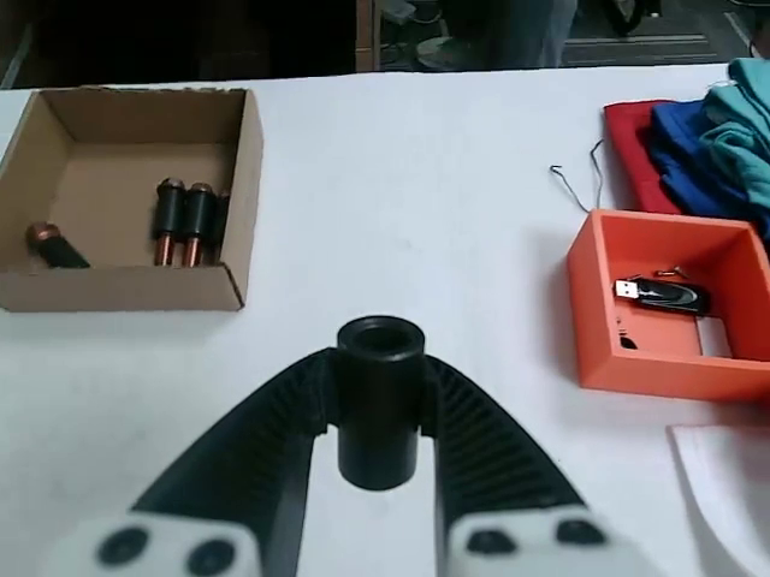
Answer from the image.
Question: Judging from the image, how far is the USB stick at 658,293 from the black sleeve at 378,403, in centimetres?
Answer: 28.7

